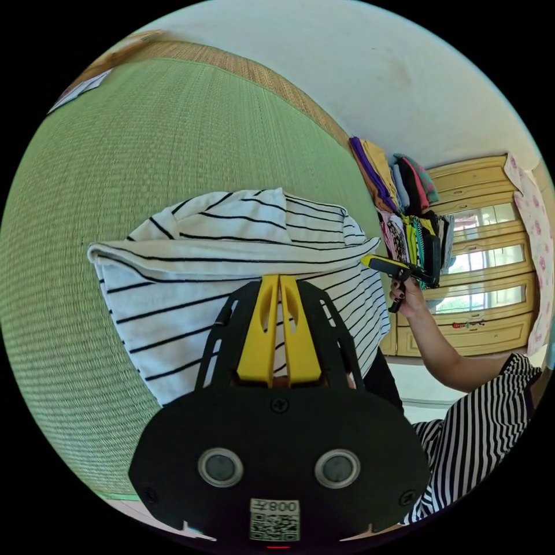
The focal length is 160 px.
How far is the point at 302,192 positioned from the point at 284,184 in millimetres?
61

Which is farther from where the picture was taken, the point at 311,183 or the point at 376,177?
the point at 376,177

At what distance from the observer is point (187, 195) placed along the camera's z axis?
195 millimetres

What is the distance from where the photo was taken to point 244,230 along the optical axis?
9.09 inches

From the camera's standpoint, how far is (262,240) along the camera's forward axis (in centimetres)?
25.3

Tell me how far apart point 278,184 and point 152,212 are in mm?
261

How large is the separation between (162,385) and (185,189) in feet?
0.858

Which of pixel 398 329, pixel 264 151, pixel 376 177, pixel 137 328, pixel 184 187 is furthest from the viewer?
pixel 398 329

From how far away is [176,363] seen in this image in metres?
0.154

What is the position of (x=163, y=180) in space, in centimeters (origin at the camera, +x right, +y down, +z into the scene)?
(-16.7, -14.5, 17.1)

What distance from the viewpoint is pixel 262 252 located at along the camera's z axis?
244 mm

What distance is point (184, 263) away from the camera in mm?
171

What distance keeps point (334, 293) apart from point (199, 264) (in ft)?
0.989

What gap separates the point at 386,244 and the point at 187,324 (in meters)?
1.275

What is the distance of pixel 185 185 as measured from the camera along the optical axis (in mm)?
194

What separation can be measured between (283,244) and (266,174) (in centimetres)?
16.7

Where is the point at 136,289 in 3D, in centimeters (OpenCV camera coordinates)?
(-15.9, 0.8, 13.9)

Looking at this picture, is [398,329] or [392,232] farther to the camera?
[398,329]

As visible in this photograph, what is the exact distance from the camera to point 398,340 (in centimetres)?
211.8

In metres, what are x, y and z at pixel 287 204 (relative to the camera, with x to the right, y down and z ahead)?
(0.016, -0.156, 0.308)

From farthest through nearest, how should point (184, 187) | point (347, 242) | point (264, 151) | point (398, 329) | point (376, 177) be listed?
1. point (398, 329)
2. point (376, 177)
3. point (347, 242)
4. point (264, 151)
5. point (184, 187)

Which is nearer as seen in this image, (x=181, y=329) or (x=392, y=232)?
(x=181, y=329)

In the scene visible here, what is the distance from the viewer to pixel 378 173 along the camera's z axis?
873 mm
